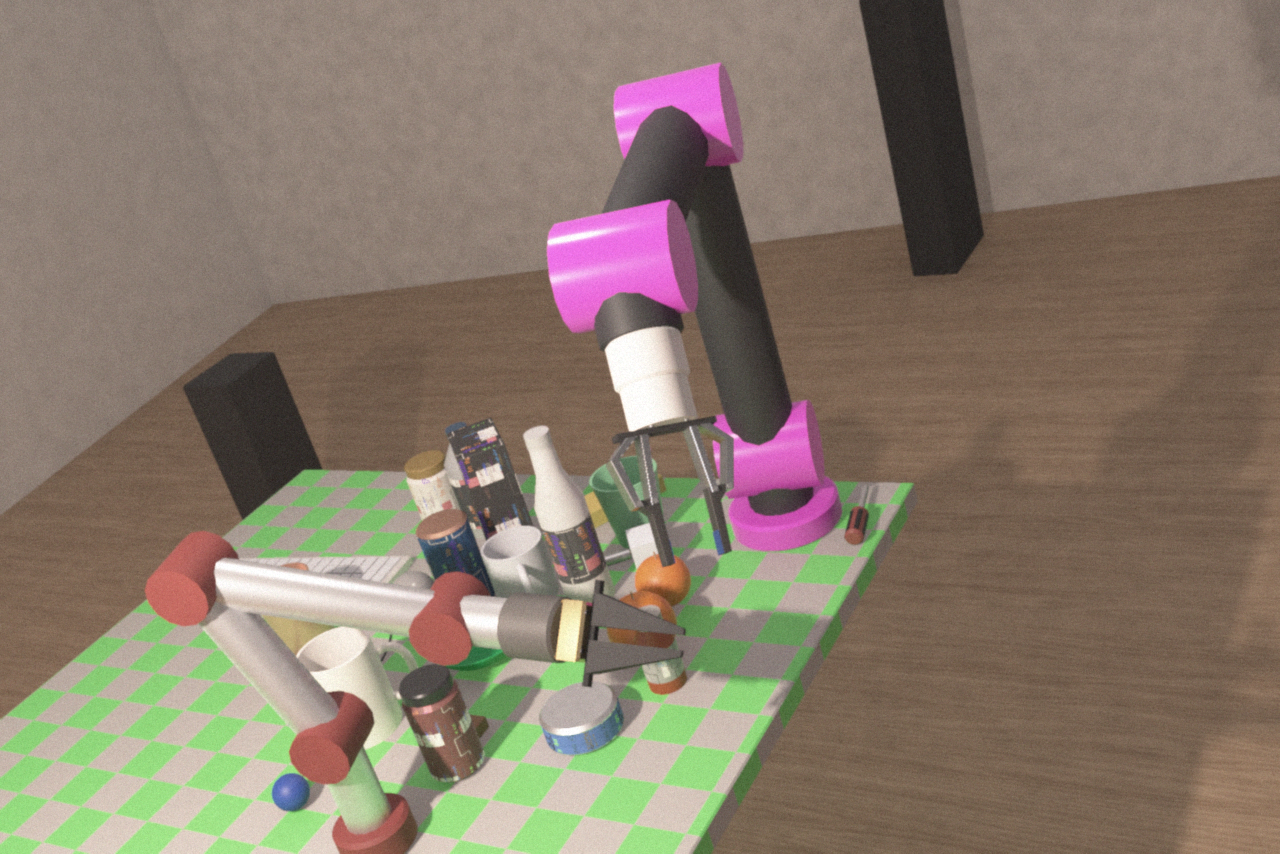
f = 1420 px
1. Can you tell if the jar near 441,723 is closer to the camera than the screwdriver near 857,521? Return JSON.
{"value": true}
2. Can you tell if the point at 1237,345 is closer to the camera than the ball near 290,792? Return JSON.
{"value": false}
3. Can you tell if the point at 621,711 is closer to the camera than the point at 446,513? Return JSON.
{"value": true}
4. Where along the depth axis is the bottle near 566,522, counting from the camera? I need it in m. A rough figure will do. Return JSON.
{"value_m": 1.7}
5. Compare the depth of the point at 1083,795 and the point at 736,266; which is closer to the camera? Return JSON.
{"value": "point at 736,266"}
